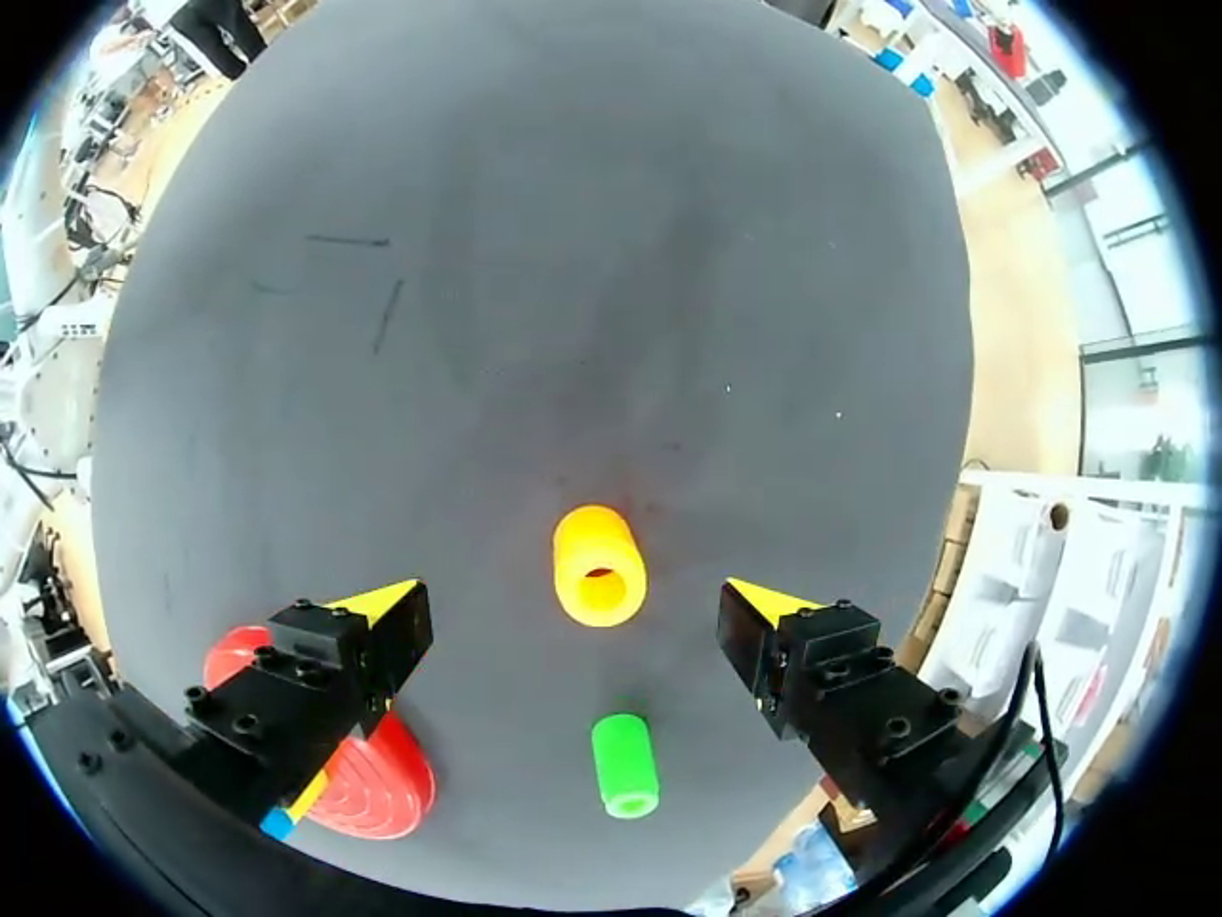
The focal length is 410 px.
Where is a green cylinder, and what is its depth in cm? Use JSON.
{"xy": [625, 768], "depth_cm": 13.0}
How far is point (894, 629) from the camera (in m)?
0.17
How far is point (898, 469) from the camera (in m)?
0.17
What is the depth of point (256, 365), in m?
0.16
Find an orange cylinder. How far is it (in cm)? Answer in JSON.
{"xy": [596, 558], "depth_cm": 11.2}
